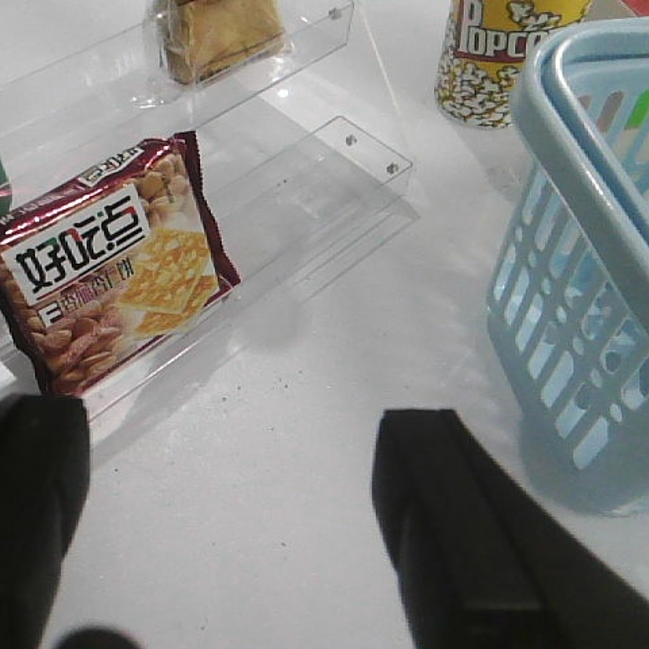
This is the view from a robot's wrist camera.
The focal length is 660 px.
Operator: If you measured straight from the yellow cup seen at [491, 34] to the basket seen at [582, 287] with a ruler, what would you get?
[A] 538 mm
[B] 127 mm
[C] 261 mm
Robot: C
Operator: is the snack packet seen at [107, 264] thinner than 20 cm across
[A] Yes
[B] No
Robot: A
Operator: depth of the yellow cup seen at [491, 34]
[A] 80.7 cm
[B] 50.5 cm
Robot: B
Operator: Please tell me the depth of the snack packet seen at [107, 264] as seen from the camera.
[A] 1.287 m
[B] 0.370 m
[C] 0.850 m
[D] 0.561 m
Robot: B
